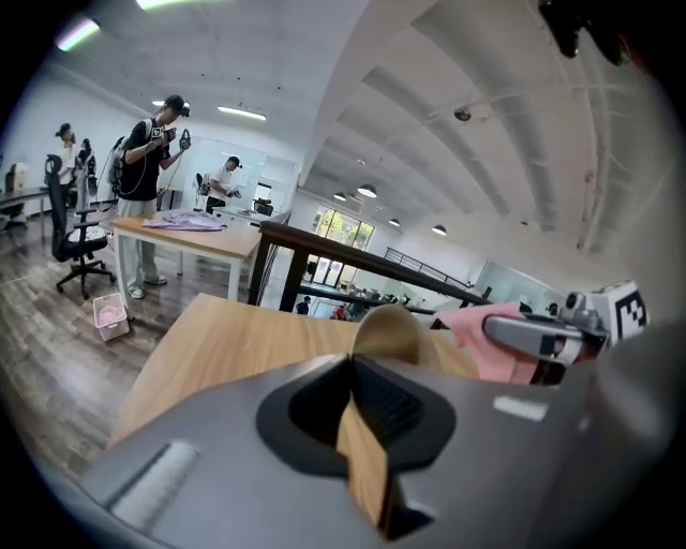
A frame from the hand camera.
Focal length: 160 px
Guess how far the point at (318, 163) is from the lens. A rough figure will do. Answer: Roughly 6.41 meters.
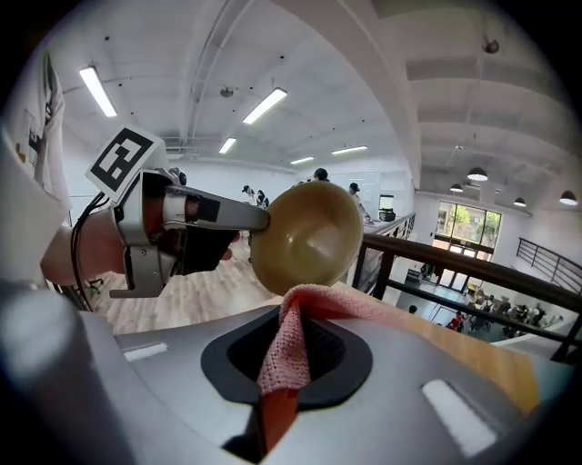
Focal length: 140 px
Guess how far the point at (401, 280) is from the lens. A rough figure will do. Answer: Roughly 1.82 meters.
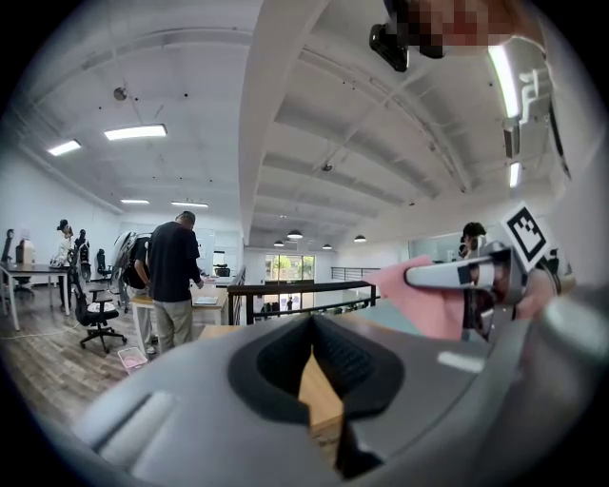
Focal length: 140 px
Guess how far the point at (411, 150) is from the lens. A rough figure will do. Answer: Roughly 2.87 meters.
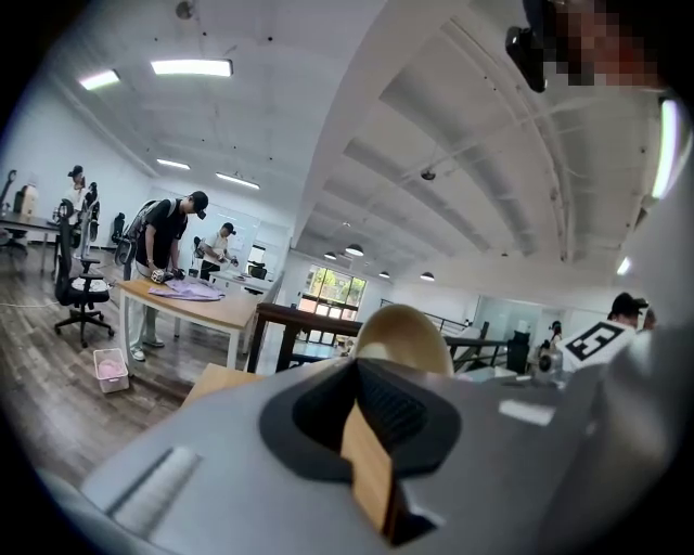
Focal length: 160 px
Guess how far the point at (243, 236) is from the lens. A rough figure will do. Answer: Roughly 4.78 meters.
